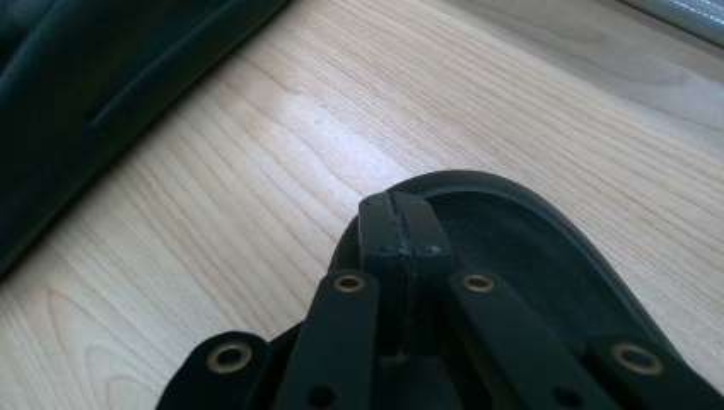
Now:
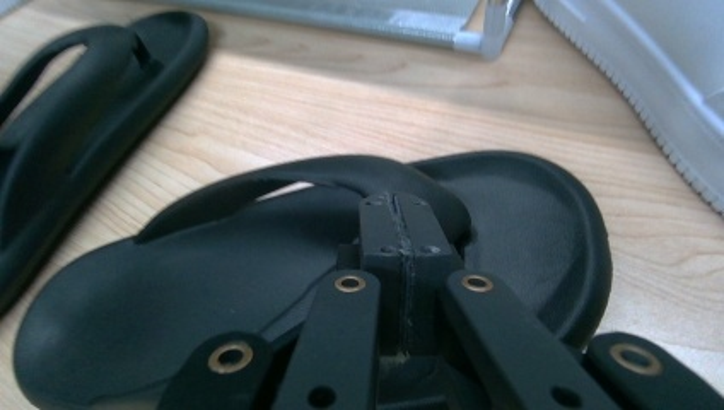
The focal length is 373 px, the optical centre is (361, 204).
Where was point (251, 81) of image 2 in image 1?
[400, 22]
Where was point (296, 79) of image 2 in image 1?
[480, 42]
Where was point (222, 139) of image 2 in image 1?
[343, 115]
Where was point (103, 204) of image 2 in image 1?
[137, 169]
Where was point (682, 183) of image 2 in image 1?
out of view
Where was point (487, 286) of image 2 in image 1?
on the gripper
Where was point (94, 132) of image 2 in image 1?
[139, 54]
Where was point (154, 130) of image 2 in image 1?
[228, 63]
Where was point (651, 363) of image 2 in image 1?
on the gripper
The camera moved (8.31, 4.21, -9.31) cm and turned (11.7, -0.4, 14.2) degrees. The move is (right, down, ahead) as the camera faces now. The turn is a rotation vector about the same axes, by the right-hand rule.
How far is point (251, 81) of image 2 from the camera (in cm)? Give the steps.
Same point in image 1: (400, 22)
Lens distortion: small
With the camera's turn undone = (400, 22) rotated by (-11.7, 0.4, -14.2) degrees = (366, 104)
Disparity in x = 366 - 251 = 115 px
Pixels from centre = 366 - 361 = 5 px
Depth = (focal length * move right - pixels from centre * move ahead) / disparity = (373 * 8.31 - 5 * (-9.31)) / 115 = (3099.63 - (-46.55)) / 115 = 3146.18 / 115 = 27.4 cm
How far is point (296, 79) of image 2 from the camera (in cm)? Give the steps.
Same point in image 1: (480, 42)
Lens distortion: small
With the camera's turn undone = (480, 42) rotated by (-11.7, 0.4, -14.2) degrees = (443, 103)
Disparity in x = 443 - 296 = 147 px
Pixels from centre = 443 - 361 = 82 px
Depth = (focal length * move right - pixels from centre * move ahead) / disparity = (373 * 8.31 - 82 * (-9.31)) / 147 = (3099.63 - (-763.42)) / 147 = 3863.05 / 147 = 26.3 cm
